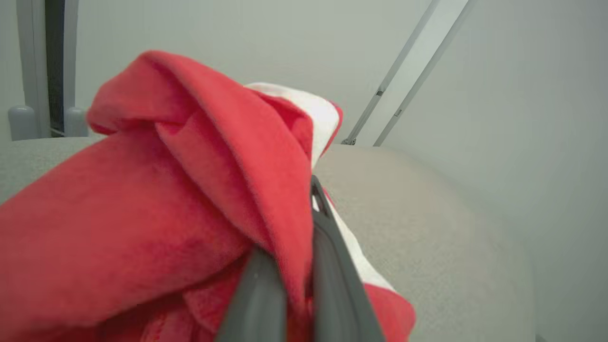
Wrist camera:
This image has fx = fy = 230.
Compute the depth of point [486, 231] in camera coordinates. [centimetres]

53.8 cm

Range to point [444, 119] in centimetres?

94.8 cm

What is the distance between the camera and point [415, 223] in centimetres?

39.7 cm

Point [62, 71] — depth in centimetres?

39.7 cm

Verify: point [438, 111] has smaller depth from the camera than point [72, 34]. Answer yes or no.

no

What's the straight distance from point [72, 34] over to point [486, 231] in centimetres?

93.0 cm

I'd like the distance from the camera to point [358, 129]. [centimetres]

121.4 cm

Between point [438, 111] and point [358, 129], what's the distance in centimetres?

37.7 cm

